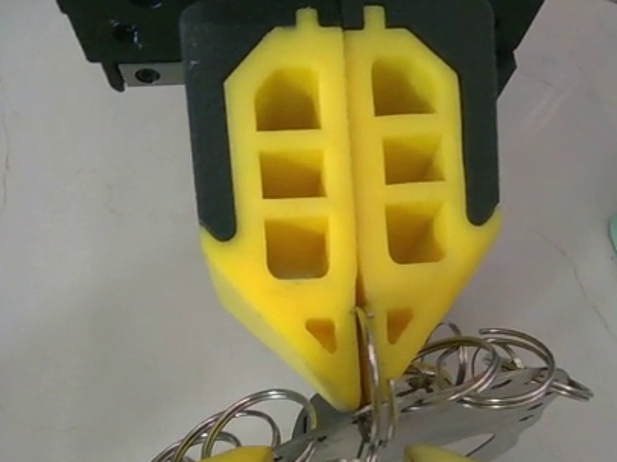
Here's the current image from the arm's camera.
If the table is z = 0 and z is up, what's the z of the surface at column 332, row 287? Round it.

approx. 0.18 meters

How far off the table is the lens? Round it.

approx. 0.26 meters

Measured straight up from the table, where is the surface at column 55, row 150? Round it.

approx. 0.00 meters

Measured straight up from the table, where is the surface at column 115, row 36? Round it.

approx. 0.18 meters

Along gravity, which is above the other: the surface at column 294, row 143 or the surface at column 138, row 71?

the surface at column 294, row 143

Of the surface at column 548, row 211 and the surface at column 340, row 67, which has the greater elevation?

the surface at column 340, row 67

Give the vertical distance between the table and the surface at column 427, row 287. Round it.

approx. 0.19 meters

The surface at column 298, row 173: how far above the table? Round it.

approx. 0.19 meters

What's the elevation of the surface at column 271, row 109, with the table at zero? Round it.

approx. 0.19 meters

